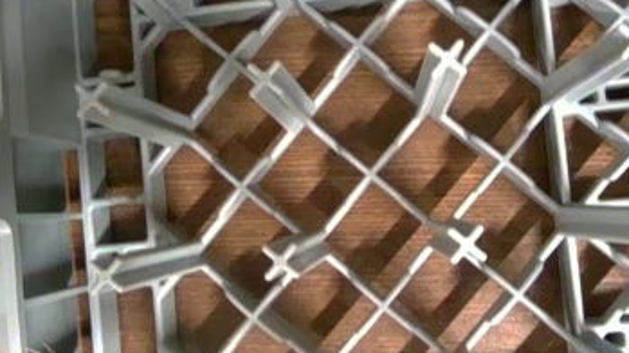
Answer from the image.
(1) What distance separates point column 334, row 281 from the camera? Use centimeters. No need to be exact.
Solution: 26 centimeters
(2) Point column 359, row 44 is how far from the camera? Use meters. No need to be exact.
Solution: 0.24 meters
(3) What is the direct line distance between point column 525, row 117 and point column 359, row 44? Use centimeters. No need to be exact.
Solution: 8 centimeters
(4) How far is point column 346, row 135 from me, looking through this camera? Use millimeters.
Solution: 262 millimeters
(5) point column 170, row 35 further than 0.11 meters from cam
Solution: yes
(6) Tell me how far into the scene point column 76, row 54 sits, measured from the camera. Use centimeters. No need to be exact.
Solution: 26 centimeters
